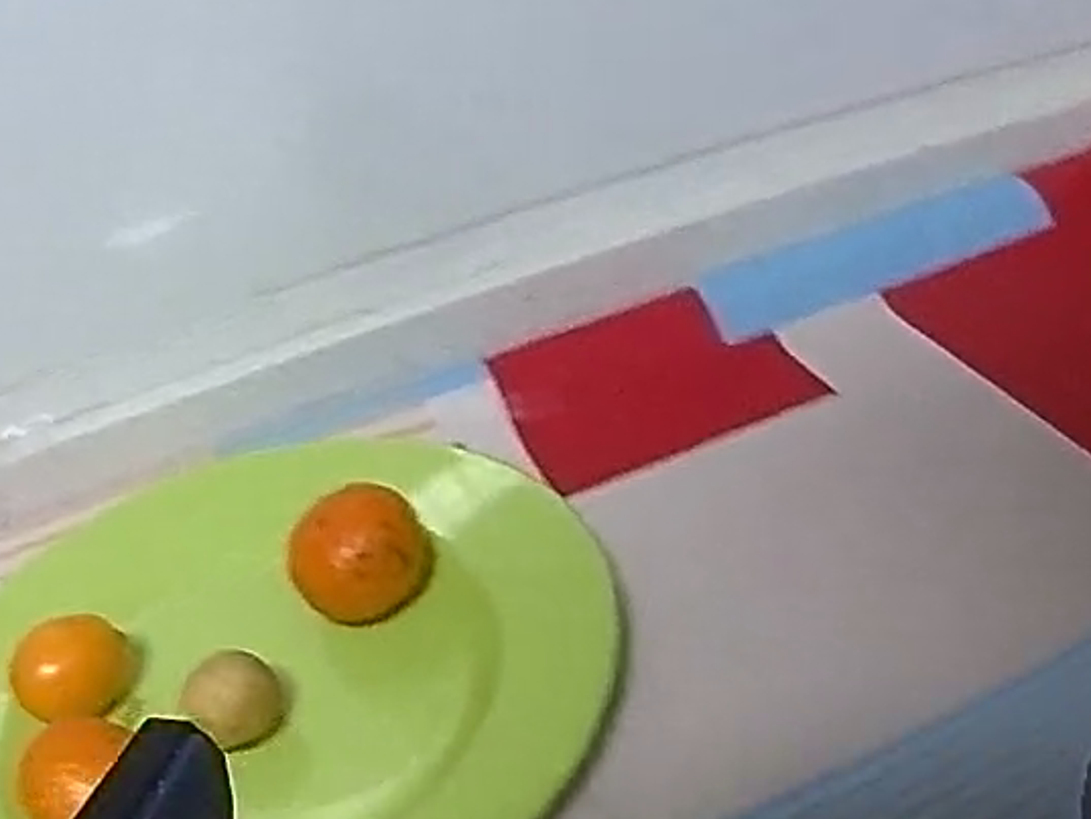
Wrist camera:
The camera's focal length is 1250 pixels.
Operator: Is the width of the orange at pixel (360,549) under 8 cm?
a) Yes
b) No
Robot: a
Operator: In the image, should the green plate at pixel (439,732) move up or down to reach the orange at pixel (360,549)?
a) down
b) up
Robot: b
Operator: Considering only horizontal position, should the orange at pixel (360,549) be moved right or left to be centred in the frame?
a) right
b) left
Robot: a
